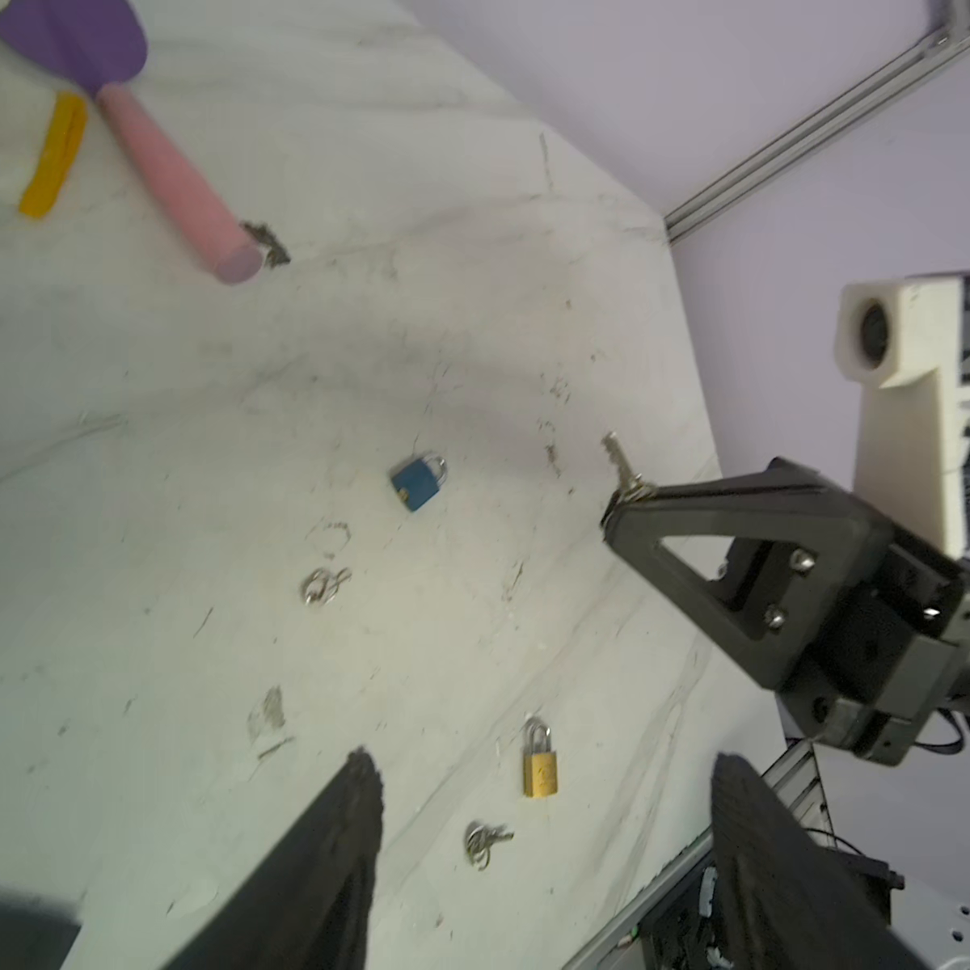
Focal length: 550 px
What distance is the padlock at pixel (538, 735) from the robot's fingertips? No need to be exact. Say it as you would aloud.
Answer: Thirty-one centimetres.
